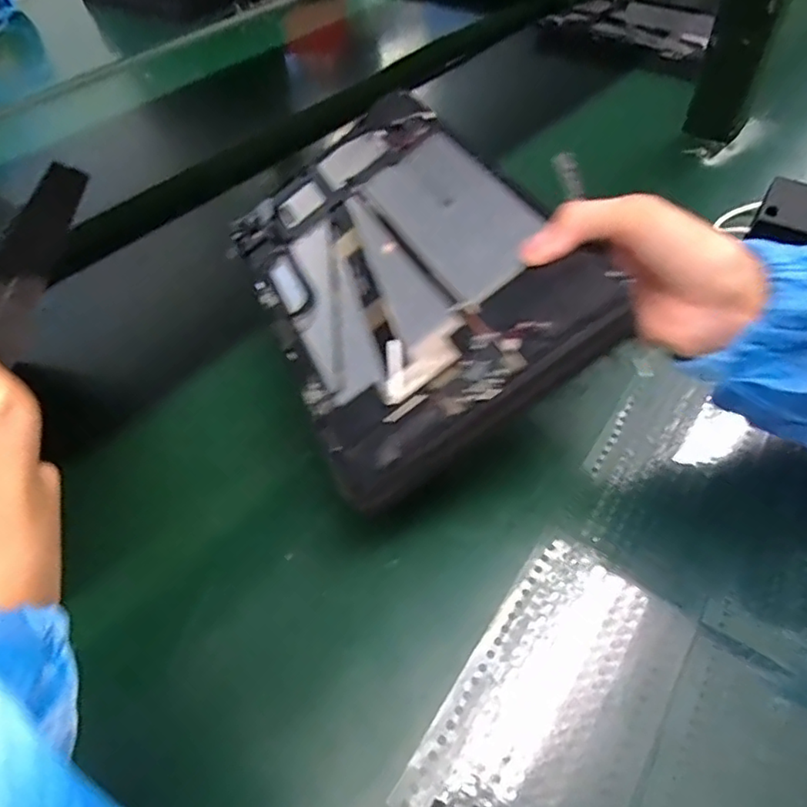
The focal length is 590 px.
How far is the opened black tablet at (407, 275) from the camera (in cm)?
32.4
